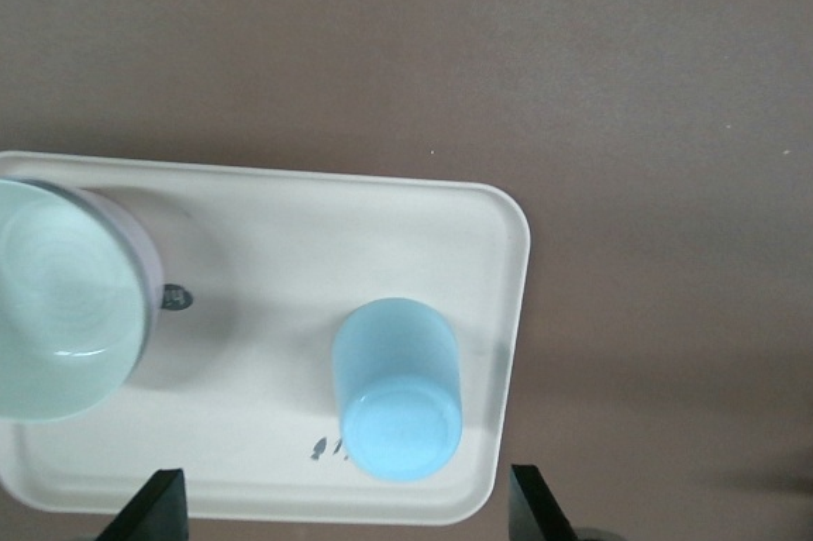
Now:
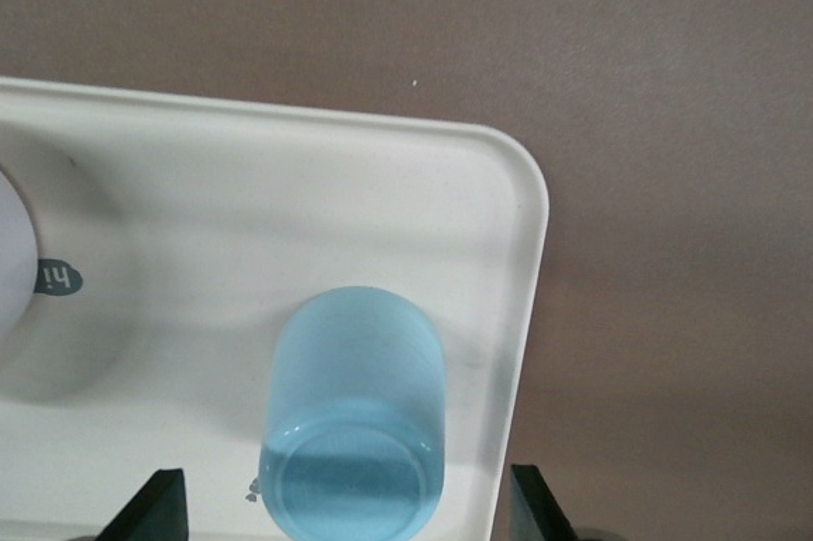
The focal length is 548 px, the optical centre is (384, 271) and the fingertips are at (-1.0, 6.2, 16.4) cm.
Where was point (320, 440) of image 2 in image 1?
[380, 404]
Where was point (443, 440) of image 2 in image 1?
[460, 405]
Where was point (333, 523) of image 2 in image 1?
[389, 458]
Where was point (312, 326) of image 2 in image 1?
[363, 327]
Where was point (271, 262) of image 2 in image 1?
[330, 282]
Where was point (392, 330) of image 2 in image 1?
[421, 328]
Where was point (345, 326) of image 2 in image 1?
[388, 326]
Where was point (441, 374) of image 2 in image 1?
[457, 359]
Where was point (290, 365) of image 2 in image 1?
[351, 356]
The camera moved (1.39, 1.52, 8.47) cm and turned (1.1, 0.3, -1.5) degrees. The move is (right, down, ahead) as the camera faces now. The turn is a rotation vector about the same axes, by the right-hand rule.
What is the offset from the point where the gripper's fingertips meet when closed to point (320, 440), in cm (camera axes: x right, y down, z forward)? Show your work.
In image 1: (380, 404)
Lens distortion: small
Without the rotation = (380, 404) rotated by (-1.1, -0.3, 1.5) degrees = (373, 415)
Parallax in x = 373 − 320 = 53 px
Pixels from centre = 373 − 384 = -11 px
Depth = (focal length × move right − pixels from centre × move ahead) ÷ parallax = (548 × 1.39 − (-11) × 8.47) ÷ 53 = (761.72 − (-93.17)) ÷ 53 = 854.89 ÷ 53 = 16.1 cm
Right of the camera = (x − centre x) × depth ÷ focal length = (320 − 384) × 16.1 ÷ 548 = -1.9 cm
Down from the camera = (y − centre y) × depth ÷ focal length = (440 − 271) × 16.1 ÷ 548 = 5.0 cm
Offset = (right, down, depth) − fingertips = (-1.9, 5.0, 16.1) − (-1.0, 6.2, 16.4) = (-0.9, -1.2, -0.3) cm
Between the fingers? maybe
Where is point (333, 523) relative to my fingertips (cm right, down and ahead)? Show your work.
In image 1: (389, 458)
Lens distortion: small
Without the rotation = (389, 458) rotated by (-1.1, -0.3, 1.5) degrees = (381, 470)
Parallax in y = 470 − 523 = -53 px
Pixels from centre = 470 − 271 = 199 px
Depth = (focal length × move down − pixels from centre × move ahead) ÷ parallax = (548 × 1.52 − 199 × 8.47) ÷ (-53) = (832.96 − 1685.53) ÷ (-53) = -852.57 ÷ (-53) = 16.1 cm
Right of the camera = (x − centre x) × depth ÷ focal length = (333 − 384) × 16.1 ÷ 548 = -1.5 cm
Down from the camera = (y − centre y) × depth ÷ focal length = (523 − 271) × 16.1 ÷ 548 = 7.4 cm
Offset = (right, down, depth) − fingertips = (-1.5, 7.4, 16.1) − (-1.0, 6.2, 16.4) = (-0.5, 1.2, -0.3) cm
Between the fingers? maybe
